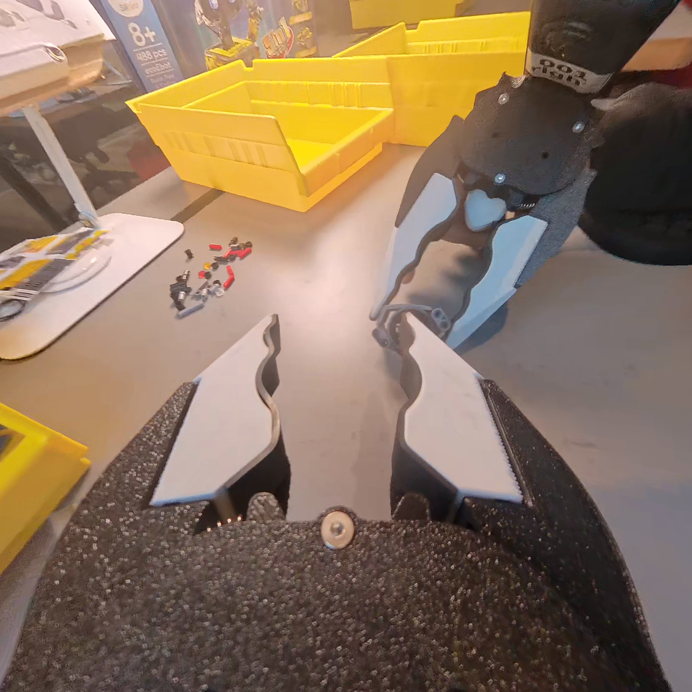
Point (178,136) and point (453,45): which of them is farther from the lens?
point (453,45)
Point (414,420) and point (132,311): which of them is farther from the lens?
point (132,311)
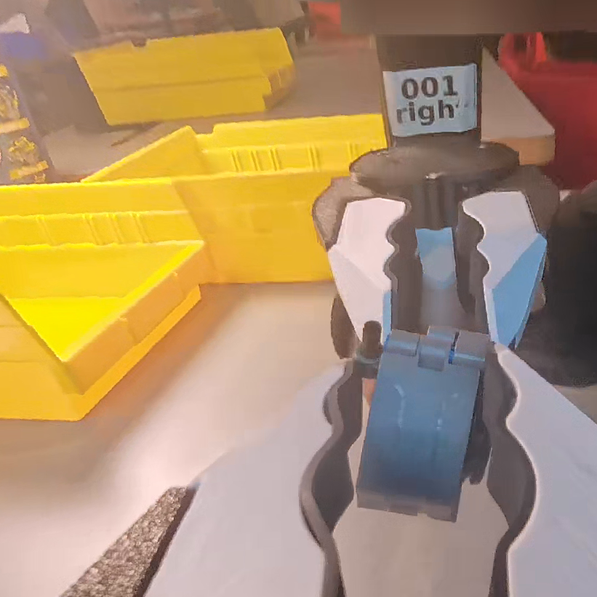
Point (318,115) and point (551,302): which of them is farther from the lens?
point (318,115)
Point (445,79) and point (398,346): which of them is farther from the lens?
point (445,79)
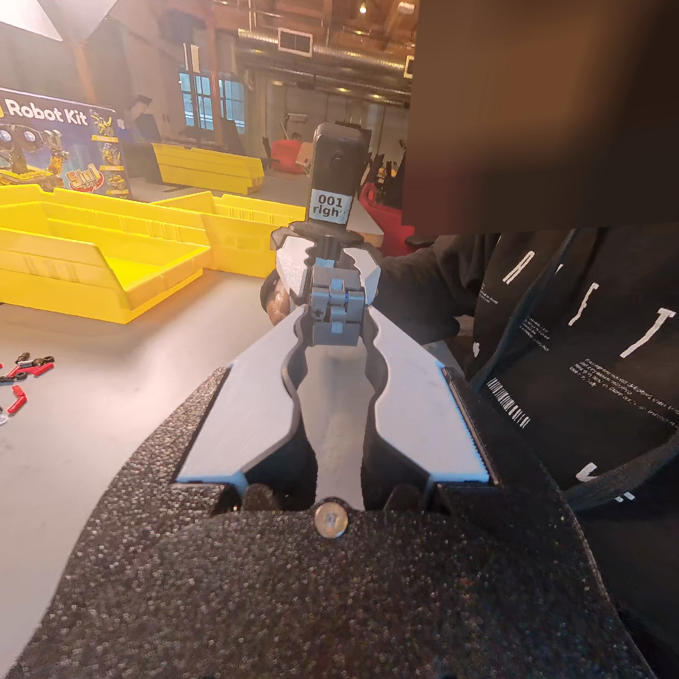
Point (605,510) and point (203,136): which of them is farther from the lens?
point (203,136)
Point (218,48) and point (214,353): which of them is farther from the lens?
point (218,48)
